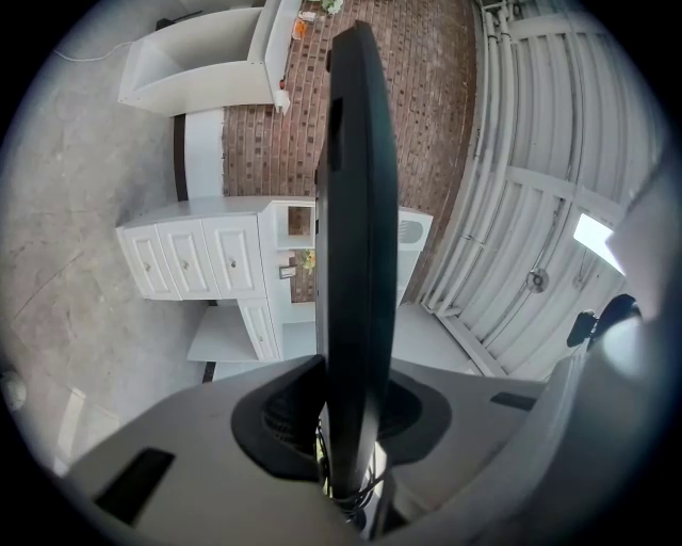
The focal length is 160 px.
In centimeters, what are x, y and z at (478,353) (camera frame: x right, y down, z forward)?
(155.8, 91.9, 134.9)

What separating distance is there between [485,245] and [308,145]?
1777mm

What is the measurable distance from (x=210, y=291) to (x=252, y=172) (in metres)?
0.809

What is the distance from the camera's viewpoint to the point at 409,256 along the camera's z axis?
134.5 centimetres

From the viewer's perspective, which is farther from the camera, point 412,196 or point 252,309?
point 412,196

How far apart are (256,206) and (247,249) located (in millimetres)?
200

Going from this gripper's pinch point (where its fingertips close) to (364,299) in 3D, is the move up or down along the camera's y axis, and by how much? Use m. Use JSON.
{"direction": "up", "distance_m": 0.044}

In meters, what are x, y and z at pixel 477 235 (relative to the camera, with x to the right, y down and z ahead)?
(1.289, -0.340, 1.211)

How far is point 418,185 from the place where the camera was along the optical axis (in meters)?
1.243

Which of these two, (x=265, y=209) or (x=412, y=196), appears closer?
(x=265, y=209)

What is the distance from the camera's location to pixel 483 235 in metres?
1.184

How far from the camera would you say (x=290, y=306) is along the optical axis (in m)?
1.457

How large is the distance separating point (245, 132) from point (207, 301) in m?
1.426

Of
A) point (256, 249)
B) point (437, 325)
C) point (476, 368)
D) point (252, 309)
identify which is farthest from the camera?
point (437, 325)

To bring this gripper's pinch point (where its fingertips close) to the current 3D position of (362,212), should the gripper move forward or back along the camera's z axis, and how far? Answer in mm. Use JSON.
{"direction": "back", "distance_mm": 58}

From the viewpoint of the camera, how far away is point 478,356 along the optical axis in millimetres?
1319

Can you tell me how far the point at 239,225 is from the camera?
0.509 meters

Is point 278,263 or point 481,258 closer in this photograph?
point 278,263

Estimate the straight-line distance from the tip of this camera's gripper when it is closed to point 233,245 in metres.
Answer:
0.609

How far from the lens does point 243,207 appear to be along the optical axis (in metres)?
0.587

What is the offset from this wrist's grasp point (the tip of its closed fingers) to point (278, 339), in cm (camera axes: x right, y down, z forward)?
(-38.8, 37.2, 81.4)

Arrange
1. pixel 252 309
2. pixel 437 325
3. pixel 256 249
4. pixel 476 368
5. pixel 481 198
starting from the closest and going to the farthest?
1. pixel 256 249
2. pixel 252 309
3. pixel 481 198
4. pixel 476 368
5. pixel 437 325

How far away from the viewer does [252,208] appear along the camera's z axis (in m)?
0.568

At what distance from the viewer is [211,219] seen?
0.467 meters

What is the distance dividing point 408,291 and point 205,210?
7.039 feet

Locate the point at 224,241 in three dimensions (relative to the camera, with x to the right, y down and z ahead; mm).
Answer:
(-430, -112, 521)

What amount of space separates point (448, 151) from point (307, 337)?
2.251 m
